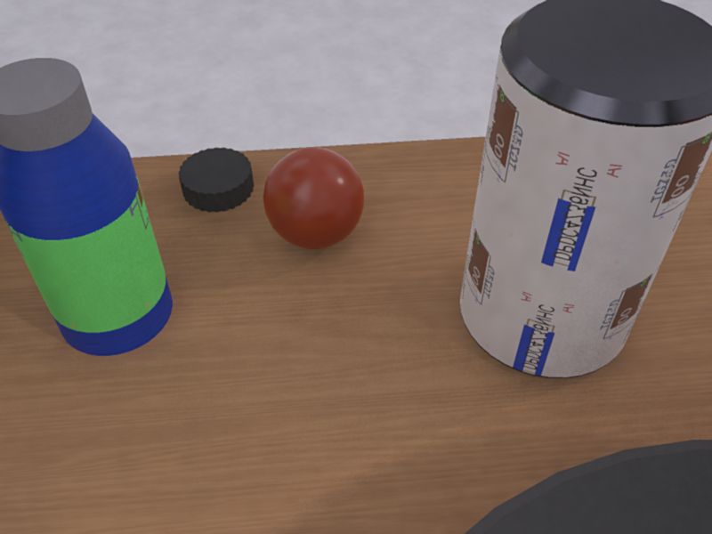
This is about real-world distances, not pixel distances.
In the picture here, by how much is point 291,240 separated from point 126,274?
0.236ft

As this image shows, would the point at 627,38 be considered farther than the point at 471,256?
No

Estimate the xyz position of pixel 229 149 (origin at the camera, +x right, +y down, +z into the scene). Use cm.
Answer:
(-6.0, -5.6, 34.7)

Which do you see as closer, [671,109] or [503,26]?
[671,109]

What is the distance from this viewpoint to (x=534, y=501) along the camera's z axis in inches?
7.64

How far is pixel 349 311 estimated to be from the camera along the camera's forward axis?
29.5cm

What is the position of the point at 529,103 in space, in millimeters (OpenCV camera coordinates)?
(47, -44, 197)

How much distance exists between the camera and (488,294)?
257 millimetres

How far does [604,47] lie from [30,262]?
0.638 feet

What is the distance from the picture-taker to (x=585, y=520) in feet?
0.665

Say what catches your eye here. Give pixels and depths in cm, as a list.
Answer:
- ball (313, 198): 28.8 cm
- cap (216, 179): 33.3 cm

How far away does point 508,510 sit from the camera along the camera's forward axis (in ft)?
0.628

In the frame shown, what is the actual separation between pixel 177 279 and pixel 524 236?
0.152 m

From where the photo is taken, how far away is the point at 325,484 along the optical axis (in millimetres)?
245

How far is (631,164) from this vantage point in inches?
7.62

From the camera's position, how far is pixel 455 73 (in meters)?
1.642

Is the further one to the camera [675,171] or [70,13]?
[70,13]

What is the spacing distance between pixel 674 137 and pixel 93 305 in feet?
0.639
